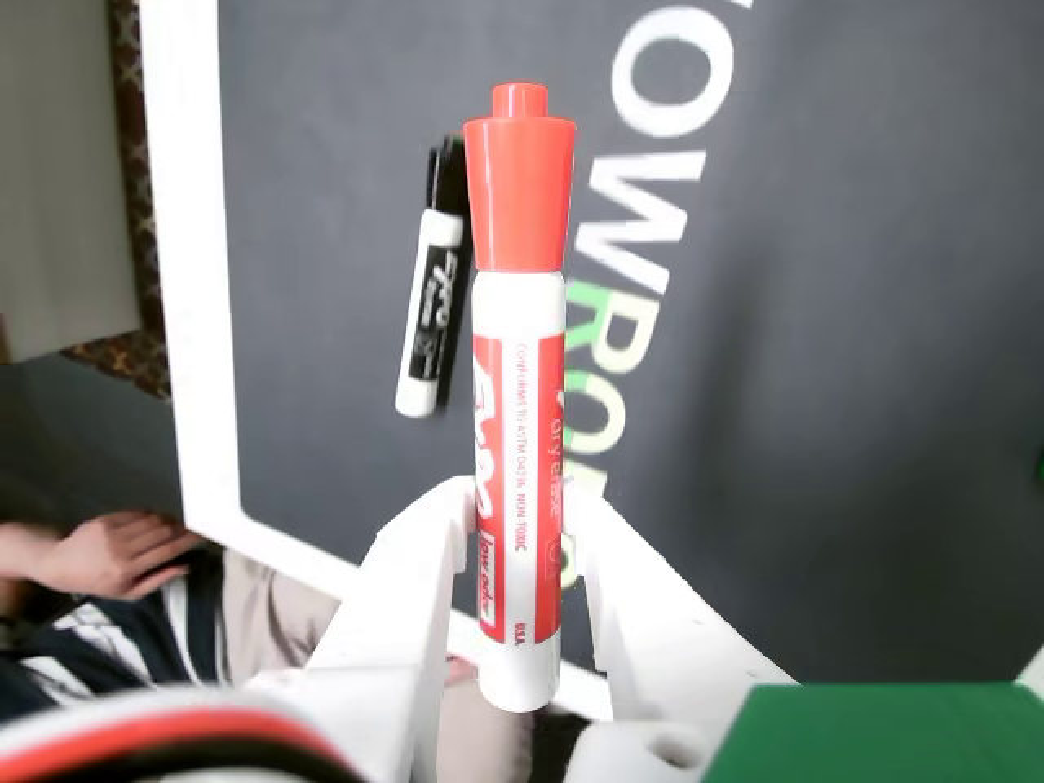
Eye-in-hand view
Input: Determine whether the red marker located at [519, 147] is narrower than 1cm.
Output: No
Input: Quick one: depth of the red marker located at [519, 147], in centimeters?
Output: Approximately 8.3cm
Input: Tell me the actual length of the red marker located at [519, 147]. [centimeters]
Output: Approximately 16.2cm
